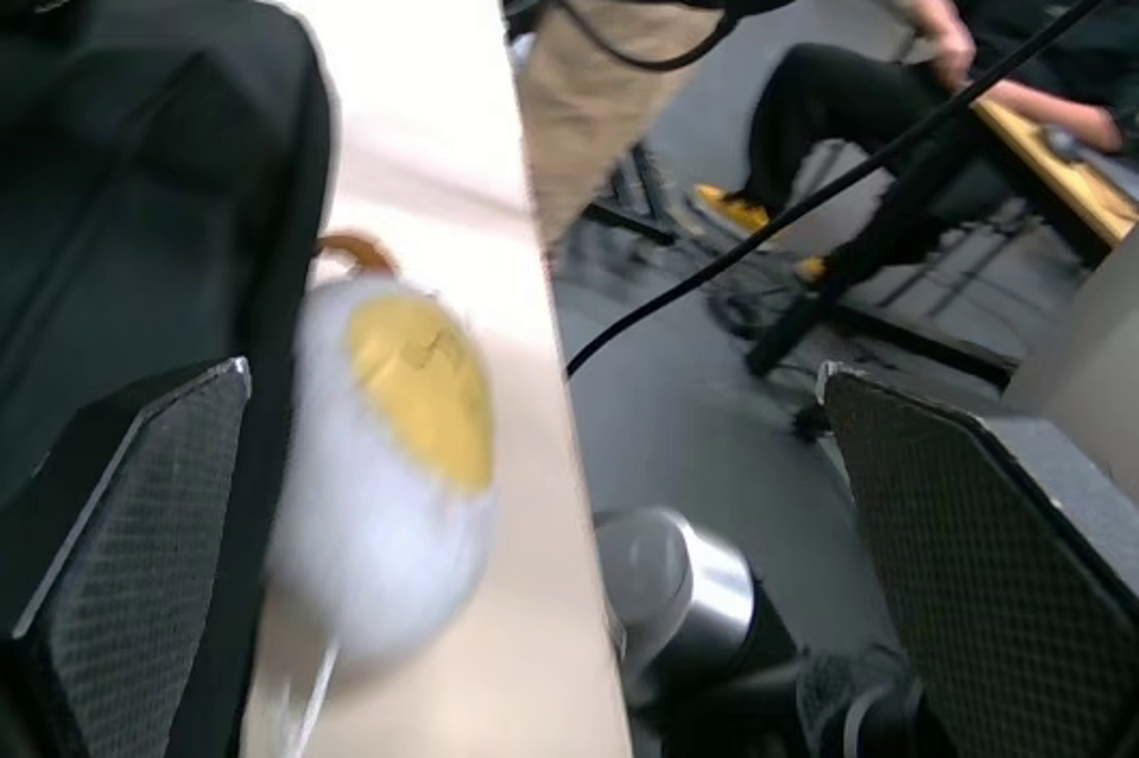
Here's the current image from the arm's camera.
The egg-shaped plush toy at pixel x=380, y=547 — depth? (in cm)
About 16.4 centimeters.
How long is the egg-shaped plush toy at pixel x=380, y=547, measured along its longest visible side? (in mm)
About 88 millimeters.
